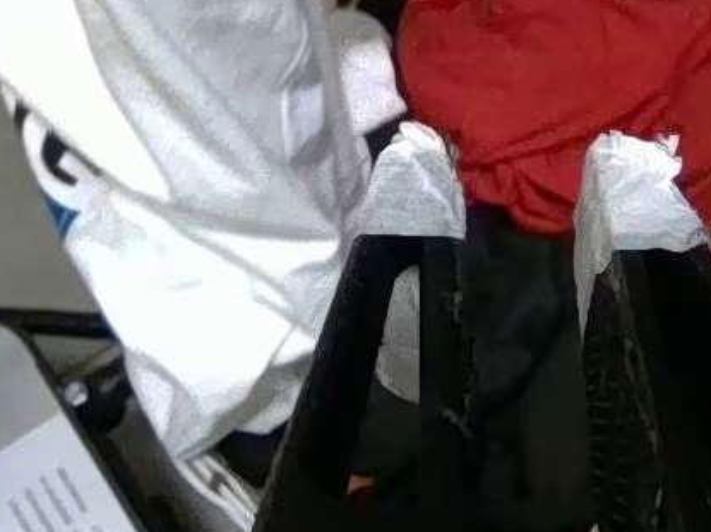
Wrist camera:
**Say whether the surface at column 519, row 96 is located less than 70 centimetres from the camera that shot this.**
Yes

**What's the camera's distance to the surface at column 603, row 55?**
54.7 centimetres

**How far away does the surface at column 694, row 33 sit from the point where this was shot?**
54.6 centimetres

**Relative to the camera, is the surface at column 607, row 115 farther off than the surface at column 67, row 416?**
No

